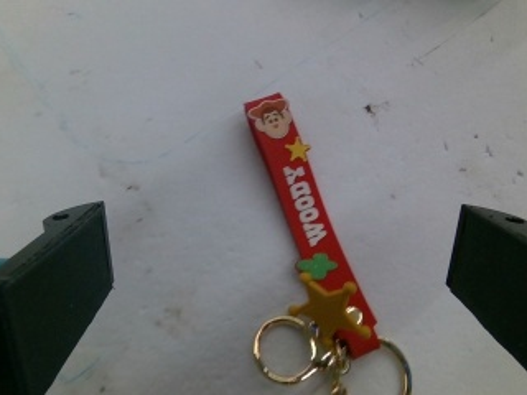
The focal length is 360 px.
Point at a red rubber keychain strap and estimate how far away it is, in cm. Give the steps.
Location: (284, 148)
Endpoints: (291, 234), (328, 220)
Size in pixels = sqrt((328 - 291)^2 + (234 - 220)^2) = 40 px
Physical size: about 1.6 cm
Depth = focal length * physical size / size in pixels = 360 * 1.6 / 40 = 14.4 cm
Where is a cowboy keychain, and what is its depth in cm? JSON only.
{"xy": [340, 325], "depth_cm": 12.9}
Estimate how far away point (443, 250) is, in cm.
15.0
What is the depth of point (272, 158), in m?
0.145
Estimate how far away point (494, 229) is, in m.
0.081
